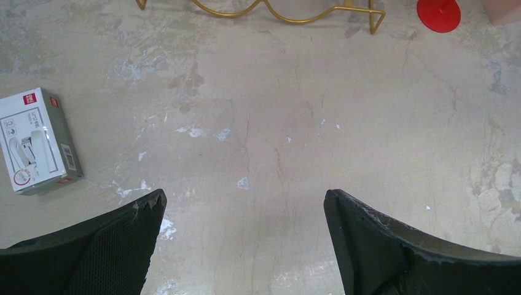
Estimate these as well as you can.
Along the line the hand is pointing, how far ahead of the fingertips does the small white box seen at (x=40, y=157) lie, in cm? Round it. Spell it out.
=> eleven centimetres
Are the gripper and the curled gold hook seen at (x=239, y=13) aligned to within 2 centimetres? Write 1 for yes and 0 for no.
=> 0
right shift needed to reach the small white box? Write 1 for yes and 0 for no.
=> 0
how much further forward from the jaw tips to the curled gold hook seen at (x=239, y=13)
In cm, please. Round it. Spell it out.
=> thirty-two centimetres
